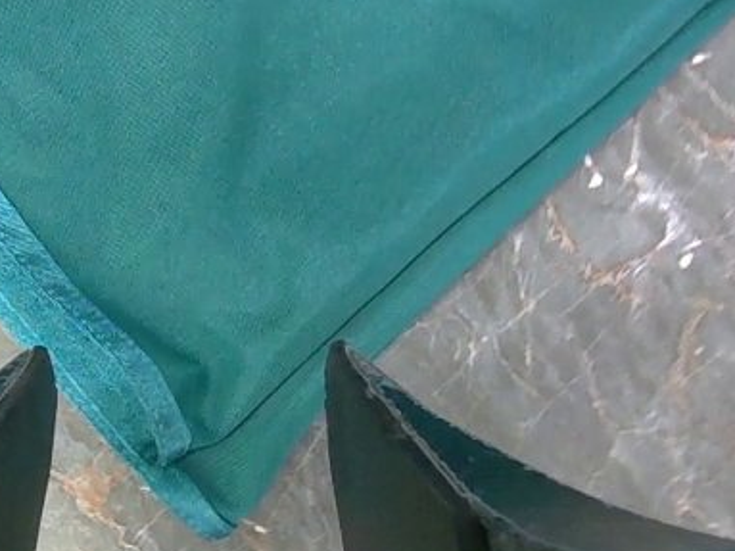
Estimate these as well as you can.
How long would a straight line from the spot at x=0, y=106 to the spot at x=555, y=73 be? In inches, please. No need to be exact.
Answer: The spot at x=555, y=73 lies at a distance from the spot at x=0, y=106 of about 6 inches.
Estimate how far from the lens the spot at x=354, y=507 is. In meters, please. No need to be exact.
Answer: The estimated depth of the spot at x=354, y=507 from the camera is 0.12 meters.
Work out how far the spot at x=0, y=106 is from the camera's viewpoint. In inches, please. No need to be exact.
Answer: The estimated depth of the spot at x=0, y=106 from the camera is 8 inches.
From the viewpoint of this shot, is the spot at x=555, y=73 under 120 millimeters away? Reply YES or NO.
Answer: NO
